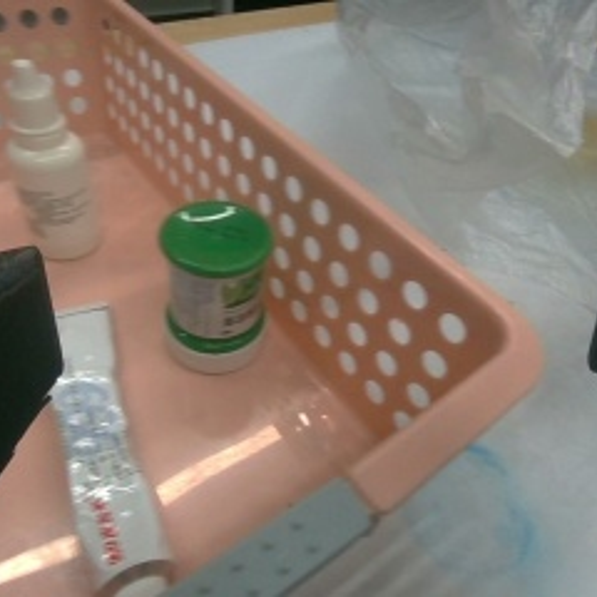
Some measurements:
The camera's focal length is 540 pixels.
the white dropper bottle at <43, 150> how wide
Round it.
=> 1in
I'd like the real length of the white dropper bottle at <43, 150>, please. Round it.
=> 3in
